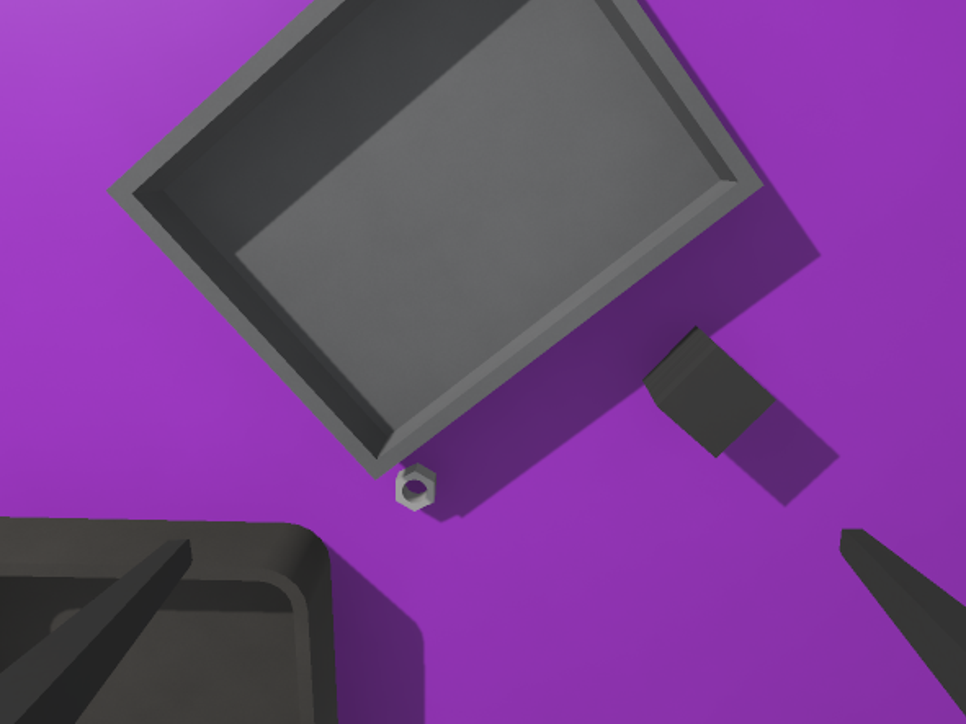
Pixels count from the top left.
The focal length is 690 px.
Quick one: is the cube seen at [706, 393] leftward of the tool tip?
No
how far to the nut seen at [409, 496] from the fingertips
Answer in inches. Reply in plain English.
5.4 inches away.
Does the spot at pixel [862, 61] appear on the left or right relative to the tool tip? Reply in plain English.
From what I can see, right.
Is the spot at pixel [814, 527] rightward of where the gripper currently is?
Yes
